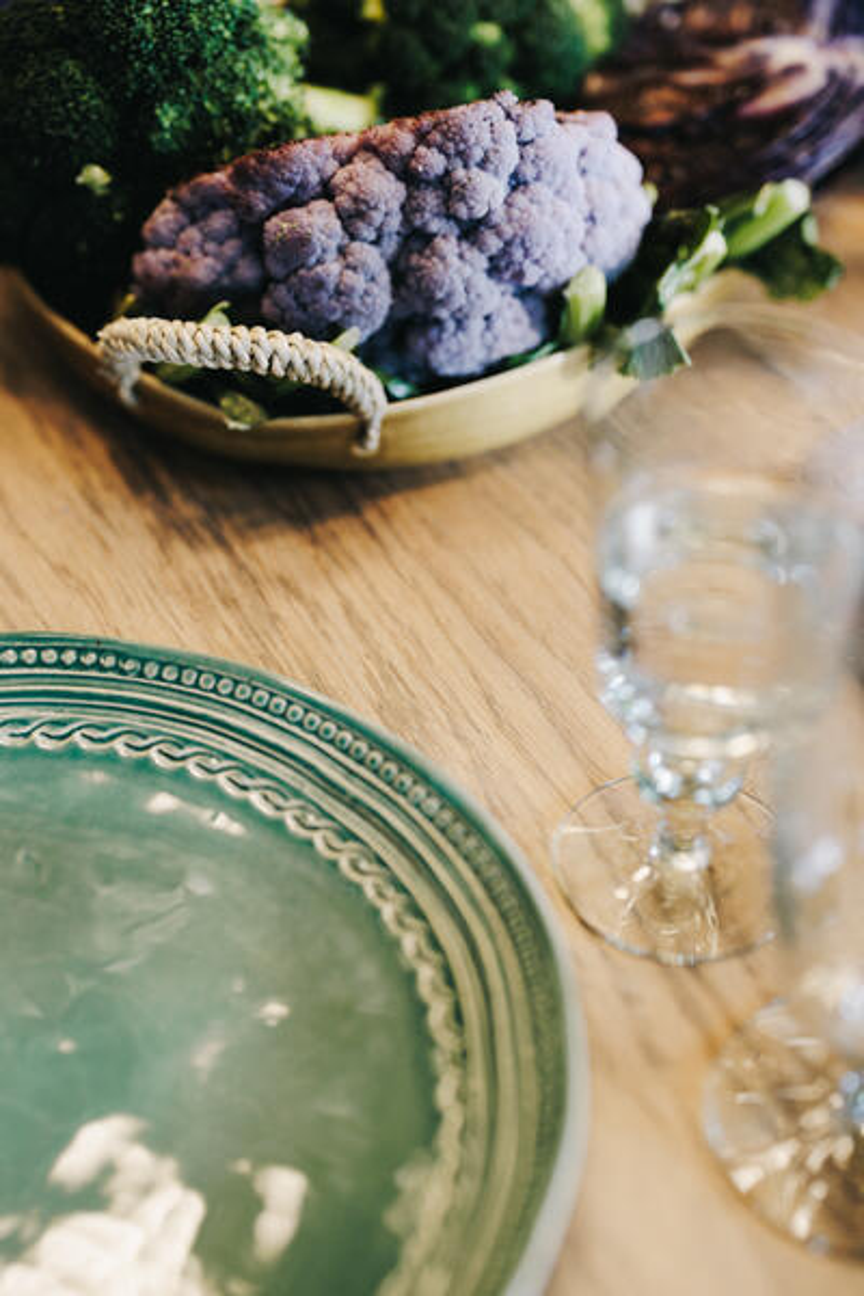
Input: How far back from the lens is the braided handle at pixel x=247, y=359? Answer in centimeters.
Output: approx. 58.7 cm
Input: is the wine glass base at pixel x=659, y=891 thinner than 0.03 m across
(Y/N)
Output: N
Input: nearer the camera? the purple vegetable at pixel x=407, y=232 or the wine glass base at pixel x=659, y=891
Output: the wine glass base
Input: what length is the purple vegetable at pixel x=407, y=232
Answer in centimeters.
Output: approx. 17.3 cm
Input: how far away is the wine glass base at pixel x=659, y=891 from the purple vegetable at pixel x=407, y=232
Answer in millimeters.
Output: approx. 242 mm
